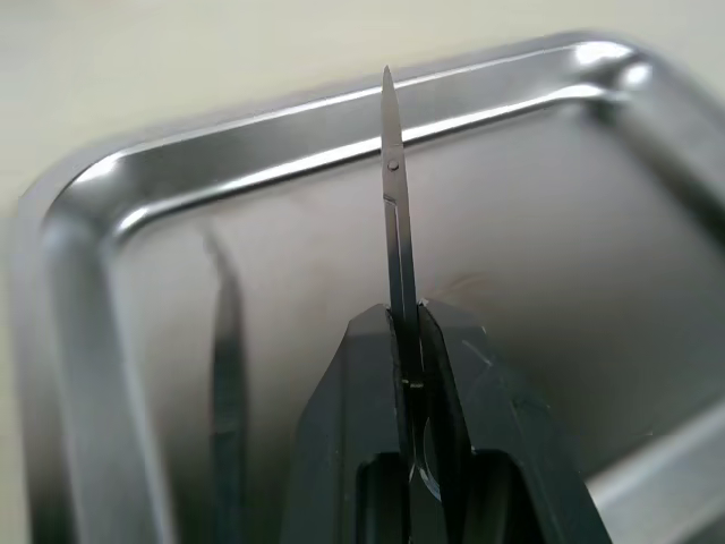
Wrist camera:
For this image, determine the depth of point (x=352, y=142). 0.20 meters
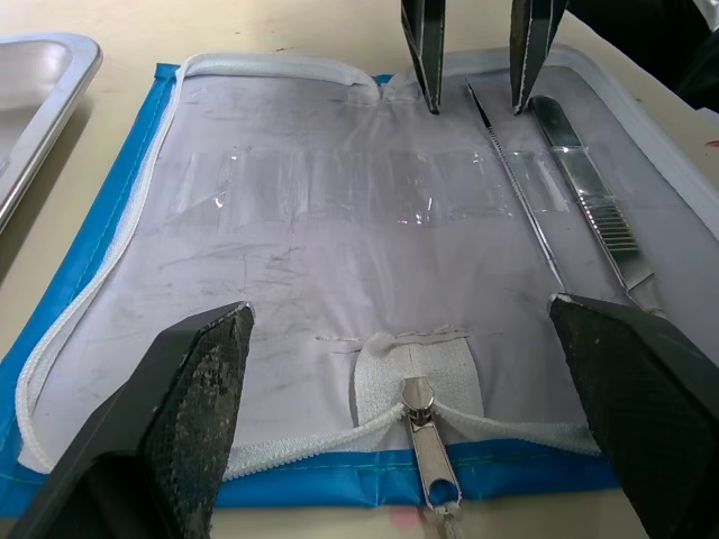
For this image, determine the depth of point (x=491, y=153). 0.14 meters
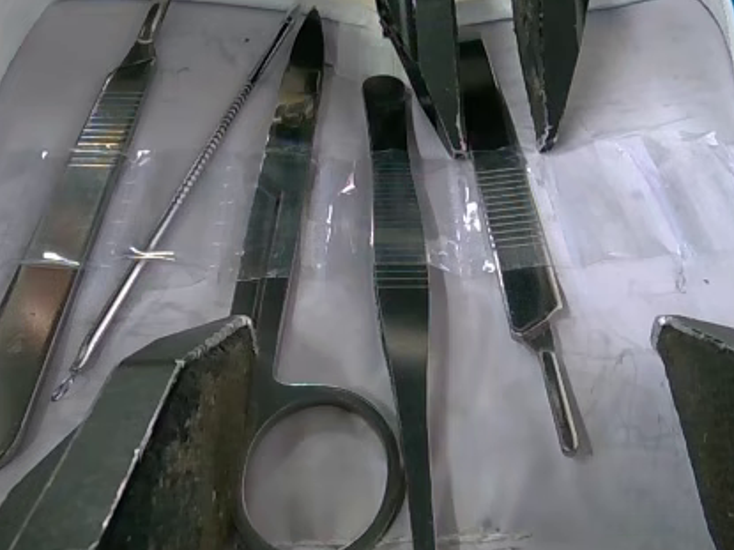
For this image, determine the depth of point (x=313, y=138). 0.14 meters
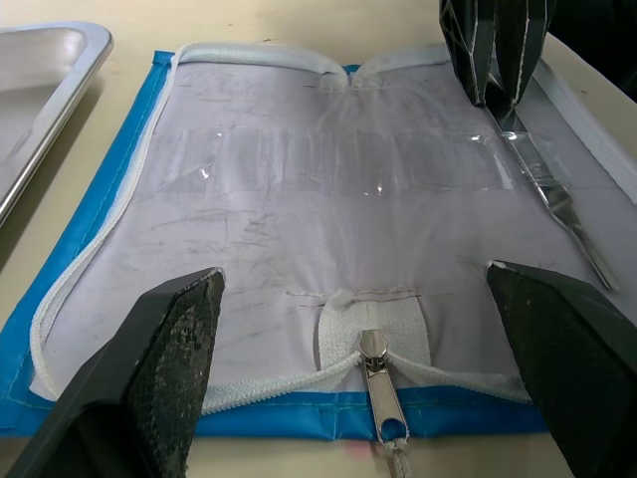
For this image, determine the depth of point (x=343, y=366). 0.09 meters
